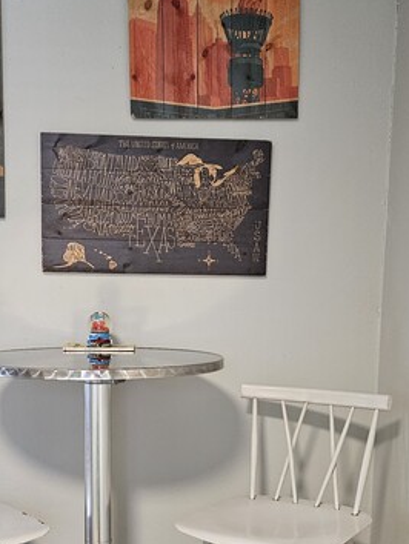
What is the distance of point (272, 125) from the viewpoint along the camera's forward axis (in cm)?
225

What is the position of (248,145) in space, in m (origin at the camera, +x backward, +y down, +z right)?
(-2.24, -0.33, 0.11)

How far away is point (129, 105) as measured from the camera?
86.8 inches

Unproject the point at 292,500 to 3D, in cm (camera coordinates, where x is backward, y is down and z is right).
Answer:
(-207, 61, 24)

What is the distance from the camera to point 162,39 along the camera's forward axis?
7.25 ft

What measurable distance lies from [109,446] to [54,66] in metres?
1.02

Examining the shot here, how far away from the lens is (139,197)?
220 cm

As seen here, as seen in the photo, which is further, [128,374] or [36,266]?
[36,266]

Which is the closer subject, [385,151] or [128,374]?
[128,374]

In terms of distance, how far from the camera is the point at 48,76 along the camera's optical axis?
2.18m

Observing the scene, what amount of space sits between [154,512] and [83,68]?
1216mm

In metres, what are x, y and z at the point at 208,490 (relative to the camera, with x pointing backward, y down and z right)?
(-2.25, 0.63, 0.01)

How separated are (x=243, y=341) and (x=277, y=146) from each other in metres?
0.53

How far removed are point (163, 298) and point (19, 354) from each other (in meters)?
0.46

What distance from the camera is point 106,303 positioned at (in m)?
2.19

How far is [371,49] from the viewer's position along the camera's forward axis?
7.53 ft

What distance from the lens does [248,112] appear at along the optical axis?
2240 mm

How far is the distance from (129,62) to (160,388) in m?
0.86

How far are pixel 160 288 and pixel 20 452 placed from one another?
0.60 meters

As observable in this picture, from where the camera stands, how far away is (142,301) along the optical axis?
2.21 m

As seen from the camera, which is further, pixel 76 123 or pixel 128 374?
pixel 76 123
